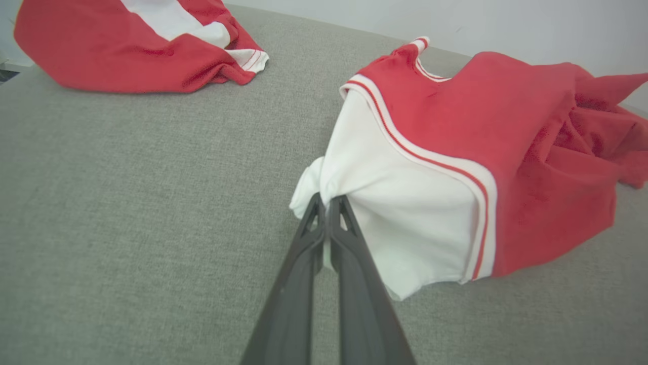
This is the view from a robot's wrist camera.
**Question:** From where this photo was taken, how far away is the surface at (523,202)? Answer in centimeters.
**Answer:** 15.3 centimeters

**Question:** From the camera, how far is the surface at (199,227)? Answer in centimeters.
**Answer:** 14.6 centimeters

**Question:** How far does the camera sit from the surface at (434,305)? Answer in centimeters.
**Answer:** 14.4 centimeters

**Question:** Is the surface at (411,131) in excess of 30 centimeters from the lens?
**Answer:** nope

